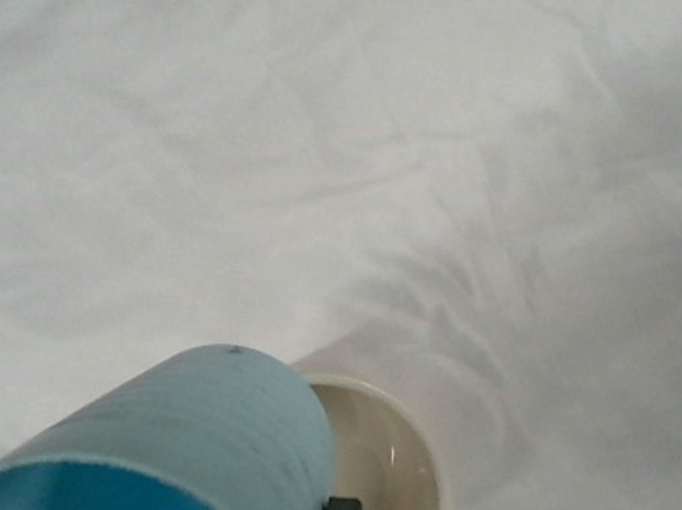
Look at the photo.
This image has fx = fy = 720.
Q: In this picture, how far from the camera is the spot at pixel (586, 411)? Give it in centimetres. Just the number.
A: 32.5
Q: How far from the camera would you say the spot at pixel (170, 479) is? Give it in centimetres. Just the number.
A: 11.1
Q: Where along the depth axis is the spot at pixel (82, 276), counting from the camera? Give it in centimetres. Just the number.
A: 31.5
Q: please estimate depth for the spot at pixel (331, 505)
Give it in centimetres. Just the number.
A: 15.0
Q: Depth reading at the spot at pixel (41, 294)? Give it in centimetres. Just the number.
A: 31.4
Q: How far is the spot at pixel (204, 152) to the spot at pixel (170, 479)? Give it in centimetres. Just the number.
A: 22.5
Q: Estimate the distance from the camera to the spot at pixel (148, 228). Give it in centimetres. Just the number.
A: 31.7
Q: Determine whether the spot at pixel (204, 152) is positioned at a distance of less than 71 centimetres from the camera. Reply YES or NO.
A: YES.
